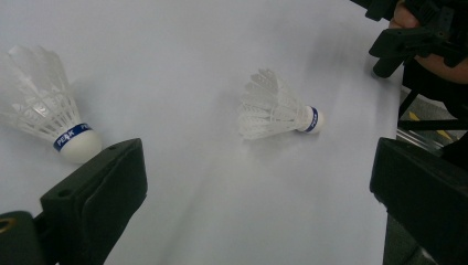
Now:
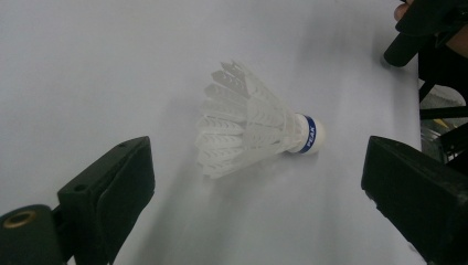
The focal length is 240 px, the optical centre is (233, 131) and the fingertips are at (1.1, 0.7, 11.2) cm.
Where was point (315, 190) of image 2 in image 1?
[315, 157]
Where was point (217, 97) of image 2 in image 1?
[253, 92]
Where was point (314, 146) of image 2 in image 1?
[316, 127]
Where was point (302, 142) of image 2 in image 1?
[308, 123]
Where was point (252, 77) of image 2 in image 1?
[279, 78]
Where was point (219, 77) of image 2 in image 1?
[255, 78]
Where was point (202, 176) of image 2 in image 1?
[242, 140]
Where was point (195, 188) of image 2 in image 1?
[237, 149]
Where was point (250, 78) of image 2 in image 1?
[278, 79]
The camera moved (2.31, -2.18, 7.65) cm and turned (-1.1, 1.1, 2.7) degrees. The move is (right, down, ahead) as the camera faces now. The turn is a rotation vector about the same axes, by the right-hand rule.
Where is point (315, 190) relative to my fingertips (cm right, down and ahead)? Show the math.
In image 1: (315, 157)
Lens distortion: small
Without the rotation = (315, 157) rotated by (1.1, -1.1, -2.7) degrees = (311, 148)
Disparity in y = 148 - 190 = -42 px
Pixels from centre = 148 - 131 = 17 px
Depth = (focal length × move down - pixels from centre × move ahead) / disparity = (240 × (-2.18) - 17 × 7.65) / (-42) = (-523.2 - 130.05) / (-42) = -653.25 / (-42) = 15.6 cm
Right of the camera = (x - centre x) × depth / focal length = (315 - 233) × 15.6 / 240 = 5.3 cm
Down from the camera = (y - centre y) × depth / focal length = (190 - 131) × 15.6 / 240 = 3.8 cm
From the fingertips = (right, down, depth) - fingertips = (5.3, 3.8, 15.6) - (1.1, 0.7, 11.2) = (4.2, 3.1, 4.4) cm
Would the fingertips close on that exact spot? no
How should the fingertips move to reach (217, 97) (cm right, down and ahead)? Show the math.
In image 1: (253, 92)
Lens distortion: small
Without the rotation = (253, 92) rotated by (1.1, -1.1, -2.7) degrees = (246, 87)
Disparity in x = 246 - 217 = 29 px
Pixels from centre = 246 - 233 = 13 px
Depth = (focal length × move right - pixels from centre × move ahead) / disparity = (240 × 2.31 - 13 × 7.65) / 29 = (554.4 - 99.45) / 29 = 454.95 / 29 = 15.7 cm
Right of the camera = (x - centre x) × depth / focal length = (217 - 233) × 15.7 / 240 = -1.0 cm
Down from the camera = (y - centre y) × depth / focal length = (97 - 131) × 15.7 / 240 = -2.2 cm
From the fingertips = (right, down, depth) - fingertips = (-1.0, -2.2, 15.7) - (1.1, 0.7, 11.2) = (-2.1, -2.9, 4.5) cm
Would the fingertips close on that exact spot? no
